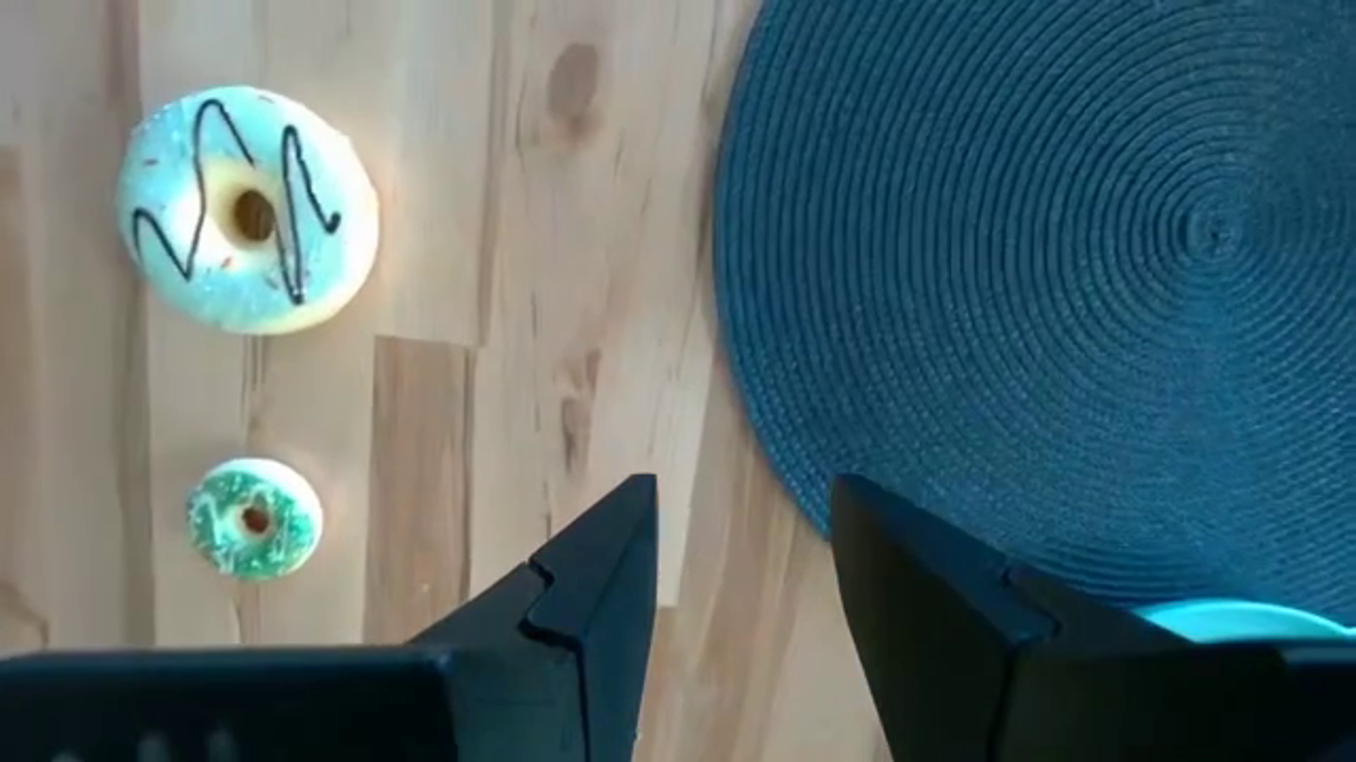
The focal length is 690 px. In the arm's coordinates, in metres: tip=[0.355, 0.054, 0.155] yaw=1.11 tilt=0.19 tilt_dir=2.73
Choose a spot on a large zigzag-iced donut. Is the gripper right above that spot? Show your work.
Large zigzag-iced donut: at (251, 208)
Spot straight below the gripper: (722, 358)
Error right in the image ≈ -0.168 m
Error up in the image ≈ 0.056 m
Image right, in the arm's axes = (cos(yaw), sin(yaw)) = (cos(1.11), sin(1.11)) = (0.445, 0.896)
Image up, in the arm's axes = (-sin(yaw), cos(yaw)) = (-0.896, 0.445)
Move = error right · image right + error up · image up = -0.168 · (0.445, 0.896) + 0.056 · (-0.896, 0.445) = (-0.125, -0.126) m
New position = tip + move = (0.355, 0.054) + (-0.125, -0.126) = (0.230, -0.072) m
Length of the move = √((-0.125)² + (-0.126)²) = 0.177 m
Lined up (within 0.02 m)? 0.177 ≥ 0.02, so no
